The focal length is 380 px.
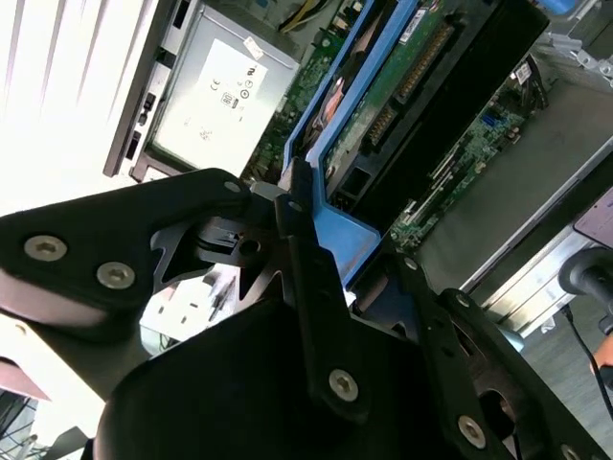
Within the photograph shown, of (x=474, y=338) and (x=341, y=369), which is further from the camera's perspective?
(x=474, y=338)

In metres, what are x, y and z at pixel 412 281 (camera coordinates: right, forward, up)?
(0.032, 0.113, -0.016)

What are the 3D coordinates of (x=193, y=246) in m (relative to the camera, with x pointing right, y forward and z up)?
(-0.030, 0.103, -0.005)

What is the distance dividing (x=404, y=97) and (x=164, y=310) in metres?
0.589

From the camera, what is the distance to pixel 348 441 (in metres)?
0.062

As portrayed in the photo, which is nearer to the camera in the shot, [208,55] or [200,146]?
[208,55]

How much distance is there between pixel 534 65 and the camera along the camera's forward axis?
1.145 ft

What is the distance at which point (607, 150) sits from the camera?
11.43 inches

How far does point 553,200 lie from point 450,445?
1.031ft

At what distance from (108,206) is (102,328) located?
2.8 centimetres

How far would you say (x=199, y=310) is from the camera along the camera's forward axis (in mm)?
594

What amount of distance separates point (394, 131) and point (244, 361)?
3.49 inches

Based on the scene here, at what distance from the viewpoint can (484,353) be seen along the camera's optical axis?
103 mm

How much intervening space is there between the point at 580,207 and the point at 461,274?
0.118 metres

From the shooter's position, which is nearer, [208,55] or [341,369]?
[341,369]

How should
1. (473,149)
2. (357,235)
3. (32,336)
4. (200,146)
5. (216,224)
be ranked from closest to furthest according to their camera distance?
(32,336), (216,224), (357,235), (200,146), (473,149)

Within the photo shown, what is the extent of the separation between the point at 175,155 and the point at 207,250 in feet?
0.782

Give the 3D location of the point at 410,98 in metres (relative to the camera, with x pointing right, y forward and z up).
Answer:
(0.033, 0.119, 0.041)

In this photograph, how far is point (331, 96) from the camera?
20.0cm

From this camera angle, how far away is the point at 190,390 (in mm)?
59

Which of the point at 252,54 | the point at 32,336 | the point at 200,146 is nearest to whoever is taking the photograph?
the point at 32,336

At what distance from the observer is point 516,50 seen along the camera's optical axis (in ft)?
0.357

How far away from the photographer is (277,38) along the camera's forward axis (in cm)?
32.2
